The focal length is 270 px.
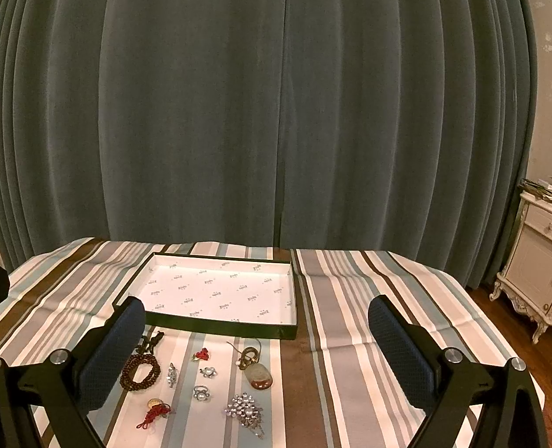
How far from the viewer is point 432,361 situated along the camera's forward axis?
64mm

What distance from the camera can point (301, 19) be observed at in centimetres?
70.7

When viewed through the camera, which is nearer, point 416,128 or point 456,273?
point 416,128

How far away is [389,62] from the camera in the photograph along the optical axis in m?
0.794

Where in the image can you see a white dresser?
(551,256)

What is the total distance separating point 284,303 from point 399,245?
0.772 metres

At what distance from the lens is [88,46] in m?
0.642

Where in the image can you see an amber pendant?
(258, 375)

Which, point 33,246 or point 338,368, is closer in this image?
point 338,368

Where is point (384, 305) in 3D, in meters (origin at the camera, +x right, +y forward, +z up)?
(0.044, 0.099, -0.033)

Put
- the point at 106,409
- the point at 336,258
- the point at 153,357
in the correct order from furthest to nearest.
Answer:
the point at 336,258, the point at 153,357, the point at 106,409

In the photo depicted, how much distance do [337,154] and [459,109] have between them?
627 millimetres

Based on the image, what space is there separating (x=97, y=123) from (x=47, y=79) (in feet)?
1.015

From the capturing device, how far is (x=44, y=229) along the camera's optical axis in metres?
0.843

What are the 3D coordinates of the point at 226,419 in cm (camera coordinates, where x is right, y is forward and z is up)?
(-5.8, 27.1, -24.8)

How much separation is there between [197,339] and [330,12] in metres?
1.023

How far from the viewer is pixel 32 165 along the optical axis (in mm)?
730

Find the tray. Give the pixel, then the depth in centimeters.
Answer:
(213, 326), 40.7 centimeters

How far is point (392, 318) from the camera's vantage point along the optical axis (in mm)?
91

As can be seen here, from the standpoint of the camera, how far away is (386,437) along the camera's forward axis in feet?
0.796
